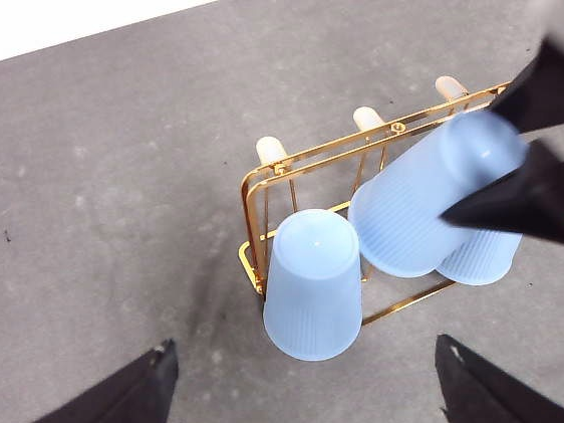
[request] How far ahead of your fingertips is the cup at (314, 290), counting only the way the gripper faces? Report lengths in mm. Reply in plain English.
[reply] Roughly 151 millimeters.
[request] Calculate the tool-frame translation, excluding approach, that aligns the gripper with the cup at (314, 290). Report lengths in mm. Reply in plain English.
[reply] It's 3 millimeters to the right and 58 millimeters down.
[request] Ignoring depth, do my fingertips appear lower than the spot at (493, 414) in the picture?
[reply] No.
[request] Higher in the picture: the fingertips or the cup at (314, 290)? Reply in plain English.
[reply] In the picture, the cup at (314, 290) appears higher than the fingertips.
